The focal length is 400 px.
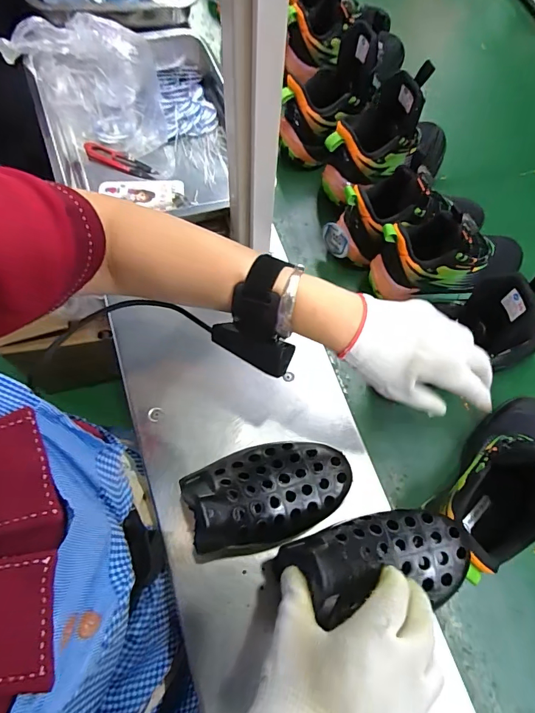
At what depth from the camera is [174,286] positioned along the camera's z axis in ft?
1.07

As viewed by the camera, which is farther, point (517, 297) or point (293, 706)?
point (517, 297)

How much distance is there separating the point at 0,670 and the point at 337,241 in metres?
0.53

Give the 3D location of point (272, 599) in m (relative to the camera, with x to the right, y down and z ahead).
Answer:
(0.006, 0.240, 0.381)

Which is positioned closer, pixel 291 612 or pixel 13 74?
pixel 291 612

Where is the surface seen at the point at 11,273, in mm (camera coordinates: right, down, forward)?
(-154, -48, 273)

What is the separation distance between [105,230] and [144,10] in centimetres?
62.2

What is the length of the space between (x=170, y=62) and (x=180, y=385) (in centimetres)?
53.5

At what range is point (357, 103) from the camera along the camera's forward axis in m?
0.61

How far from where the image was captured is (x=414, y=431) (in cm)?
50.2

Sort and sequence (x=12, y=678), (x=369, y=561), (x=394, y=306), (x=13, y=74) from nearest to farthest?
(x=12, y=678) < (x=369, y=561) < (x=394, y=306) < (x=13, y=74)

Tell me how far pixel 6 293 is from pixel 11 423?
0.10 metres

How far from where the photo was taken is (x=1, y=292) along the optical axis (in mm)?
285

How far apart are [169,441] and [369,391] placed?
255mm

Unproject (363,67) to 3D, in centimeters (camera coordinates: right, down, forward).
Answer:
(14.6, -42.2, 61.7)

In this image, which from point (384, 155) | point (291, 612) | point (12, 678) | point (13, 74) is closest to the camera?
point (12, 678)

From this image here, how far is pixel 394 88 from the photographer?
0.56 meters

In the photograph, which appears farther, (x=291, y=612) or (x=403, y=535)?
(x=403, y=535)

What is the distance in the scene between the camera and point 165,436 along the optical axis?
0.45 metres

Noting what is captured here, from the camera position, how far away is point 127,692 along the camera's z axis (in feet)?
1.14

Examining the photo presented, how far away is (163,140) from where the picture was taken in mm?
637

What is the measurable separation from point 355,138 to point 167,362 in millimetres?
386

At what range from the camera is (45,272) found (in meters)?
0.29
